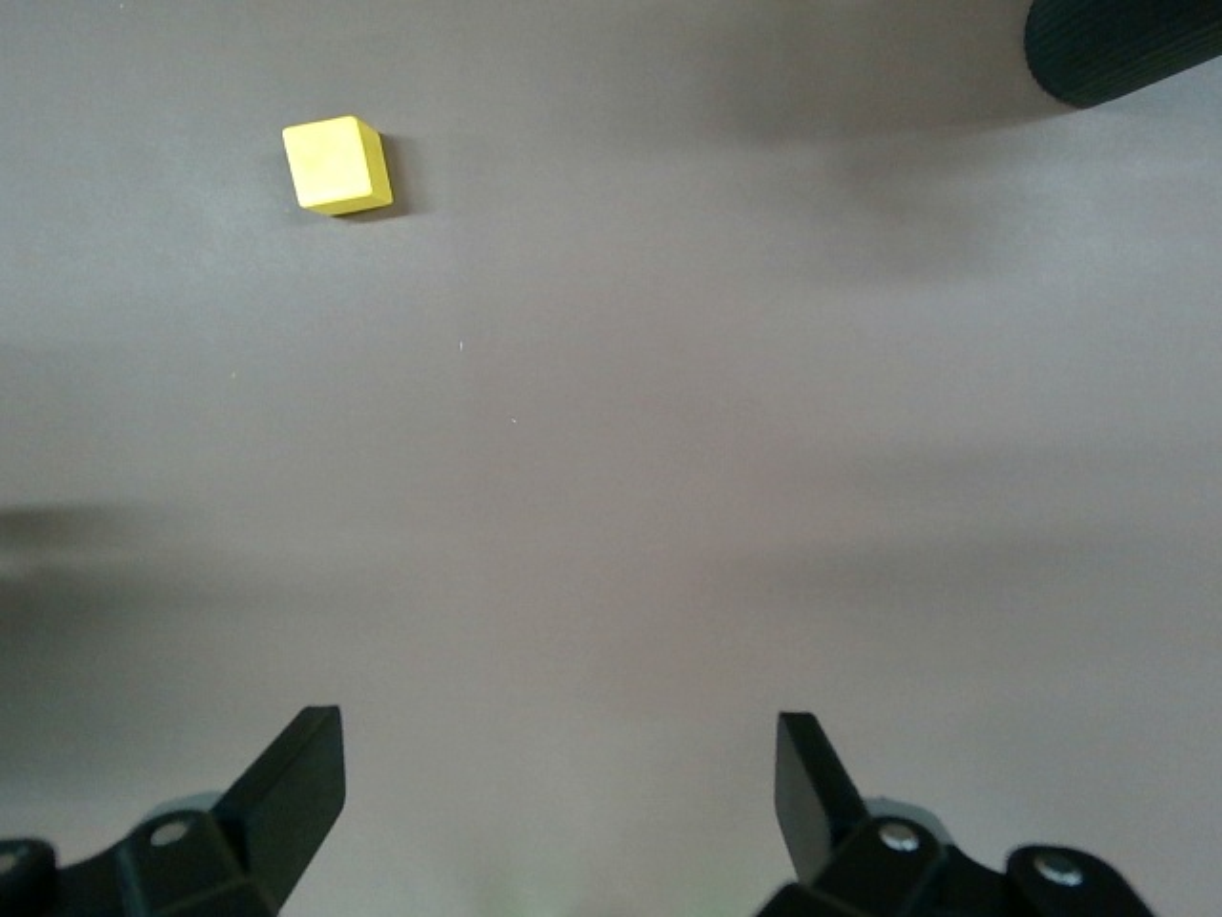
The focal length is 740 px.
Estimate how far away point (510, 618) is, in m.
0.588
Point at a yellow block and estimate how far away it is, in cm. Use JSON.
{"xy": [337, 163], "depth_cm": 46.9}
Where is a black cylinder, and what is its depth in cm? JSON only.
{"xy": [1093, 48], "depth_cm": 44.0}
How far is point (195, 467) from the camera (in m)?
0.561
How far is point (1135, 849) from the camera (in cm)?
63.4
